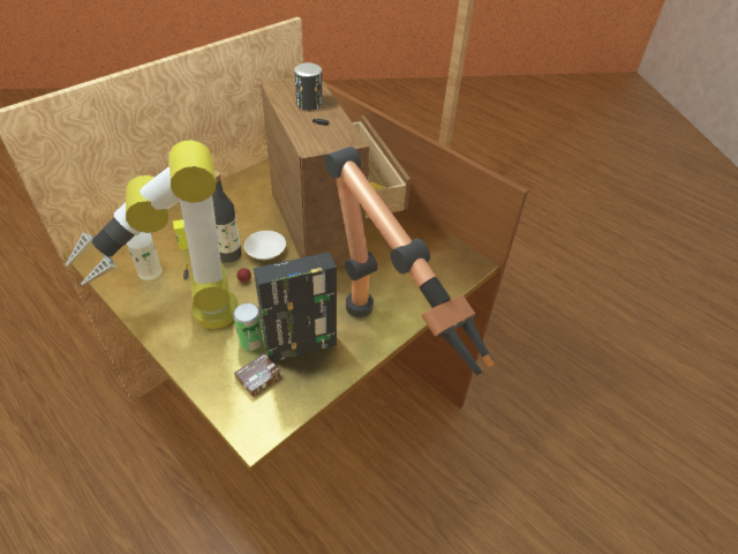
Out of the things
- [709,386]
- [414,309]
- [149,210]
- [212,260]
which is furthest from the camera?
[709,386]

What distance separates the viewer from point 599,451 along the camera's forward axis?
2.222 meters

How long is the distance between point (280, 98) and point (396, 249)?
0.683 meters

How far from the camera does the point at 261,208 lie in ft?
6.201

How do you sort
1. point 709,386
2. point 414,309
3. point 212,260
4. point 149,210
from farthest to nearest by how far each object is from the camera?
1. point 709,386
2. point 414,309
3. point 212,260
4. point 149,210

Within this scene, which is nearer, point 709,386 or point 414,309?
point 414,309

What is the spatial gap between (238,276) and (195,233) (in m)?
0.331

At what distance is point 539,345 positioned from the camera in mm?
2591

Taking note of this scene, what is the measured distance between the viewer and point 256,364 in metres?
1.406

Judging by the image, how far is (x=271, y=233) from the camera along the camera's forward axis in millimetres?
1759

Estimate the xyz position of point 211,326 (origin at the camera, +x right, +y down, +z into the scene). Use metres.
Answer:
(-0.430, 0.134, 1.501)

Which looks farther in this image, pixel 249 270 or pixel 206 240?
pixel 249 270

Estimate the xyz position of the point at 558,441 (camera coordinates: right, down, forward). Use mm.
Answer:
(775, 672, 2247)

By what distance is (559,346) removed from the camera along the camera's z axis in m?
2.592

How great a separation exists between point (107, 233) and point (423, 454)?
145.9cm

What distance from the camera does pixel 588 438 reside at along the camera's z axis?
2264mm

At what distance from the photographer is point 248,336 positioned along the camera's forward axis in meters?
1.421

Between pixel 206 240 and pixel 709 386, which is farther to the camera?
pixel 709 386

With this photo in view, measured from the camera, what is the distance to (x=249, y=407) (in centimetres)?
134.7

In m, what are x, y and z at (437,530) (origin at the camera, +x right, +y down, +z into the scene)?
(0.247, 0.912, 1.981)

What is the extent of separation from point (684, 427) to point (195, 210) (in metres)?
2.171

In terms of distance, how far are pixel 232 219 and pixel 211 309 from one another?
11.30 inches

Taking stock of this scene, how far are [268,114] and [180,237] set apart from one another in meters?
0.460
